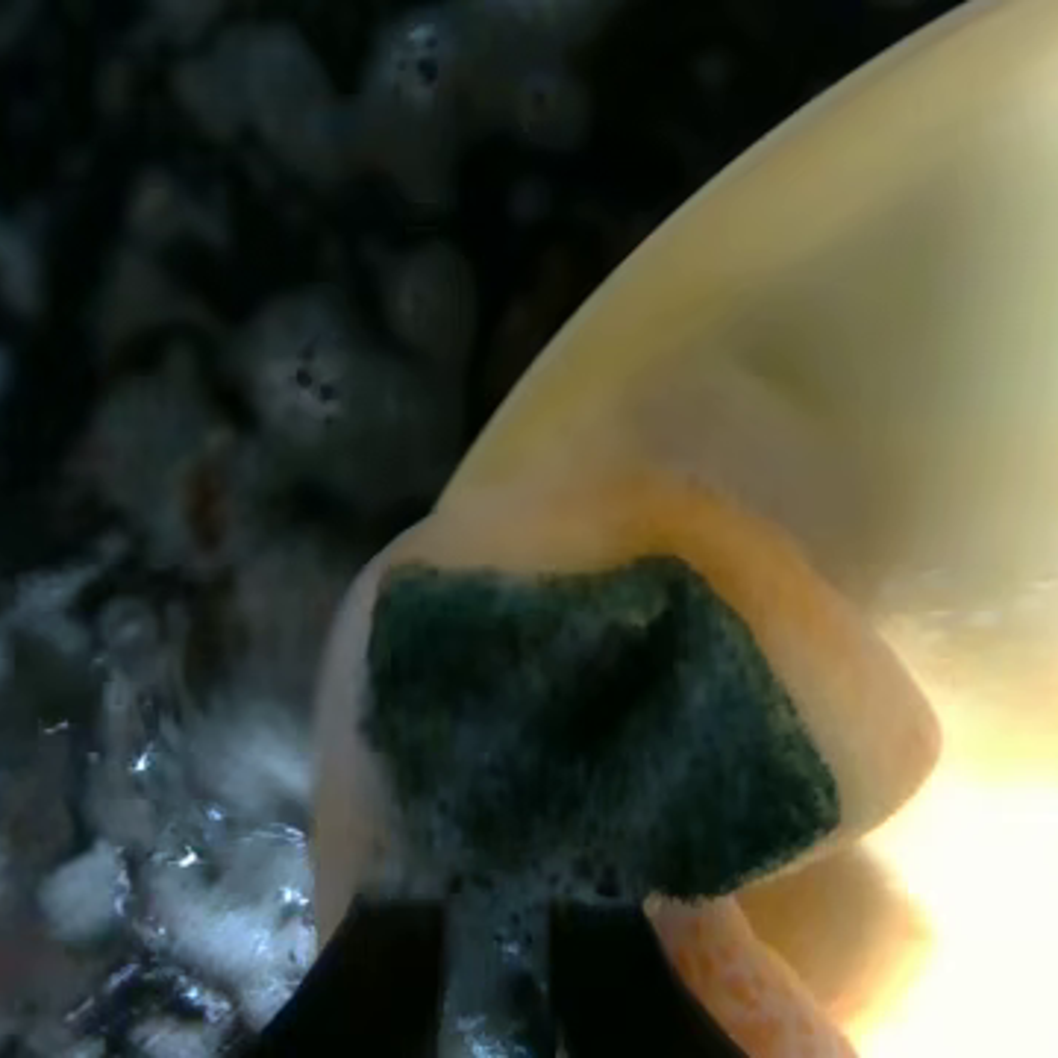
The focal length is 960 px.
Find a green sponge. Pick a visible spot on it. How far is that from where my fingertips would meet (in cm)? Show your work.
Where the fingertips would meet: at (482, 868), depth ≈ 9.5 cm
Green sponge: at (586, 733), depth ≈ 8.1 cm
Forward = object depth − fingertip depth = 8.1 − 9.5 = -1.4 cm
Right of the fingertips ≈ 0.9 cm
Down from the fingertips ≈ -1.7 cm
Distance = √(forward² + right² + down²) = √((-1.4)² + 0.9² + (-1.7)²) = 2.4 cm
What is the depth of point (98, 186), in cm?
9.0
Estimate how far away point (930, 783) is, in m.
0.098
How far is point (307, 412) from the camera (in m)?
0.095
